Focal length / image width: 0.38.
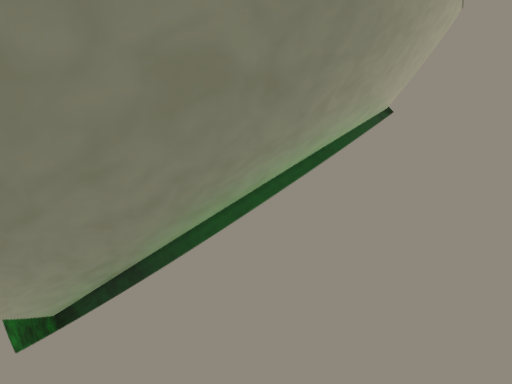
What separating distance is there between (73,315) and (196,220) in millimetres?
2281

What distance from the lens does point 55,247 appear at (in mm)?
689

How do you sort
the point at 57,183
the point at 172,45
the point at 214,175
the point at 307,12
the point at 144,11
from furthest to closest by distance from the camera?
the point at 214,175, the point at 307,12, the point at 57,183, the point at 172,45, the point at 144,11

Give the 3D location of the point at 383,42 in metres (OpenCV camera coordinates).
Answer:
(1.159, -1.359, 1.120)

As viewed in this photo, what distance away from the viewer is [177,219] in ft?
5.51

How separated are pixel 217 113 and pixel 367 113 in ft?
11.43

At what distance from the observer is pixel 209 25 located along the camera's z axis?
461 mm

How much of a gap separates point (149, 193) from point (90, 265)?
993 millimetres

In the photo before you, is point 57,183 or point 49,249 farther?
point 49,249

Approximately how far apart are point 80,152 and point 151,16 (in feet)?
1.74

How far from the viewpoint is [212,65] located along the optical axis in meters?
0.63

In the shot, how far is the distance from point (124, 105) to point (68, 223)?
0.73m

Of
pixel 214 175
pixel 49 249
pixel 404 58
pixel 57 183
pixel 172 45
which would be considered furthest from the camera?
pixel 404 58

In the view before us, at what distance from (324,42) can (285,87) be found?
377 mm

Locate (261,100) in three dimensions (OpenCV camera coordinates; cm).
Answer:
(3.1, -52.1, 102.4)

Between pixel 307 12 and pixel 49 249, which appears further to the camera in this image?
pixel 49 249

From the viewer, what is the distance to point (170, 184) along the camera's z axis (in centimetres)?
114.4

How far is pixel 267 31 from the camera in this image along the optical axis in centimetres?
60.6

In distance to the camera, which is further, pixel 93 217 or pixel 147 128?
pixel 93 217

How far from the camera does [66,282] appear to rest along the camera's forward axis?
1.02 meters

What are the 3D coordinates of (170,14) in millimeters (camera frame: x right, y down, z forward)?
(-245, -509, 352)

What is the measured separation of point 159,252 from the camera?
2.00 m

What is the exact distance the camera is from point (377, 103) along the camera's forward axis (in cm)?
301.4
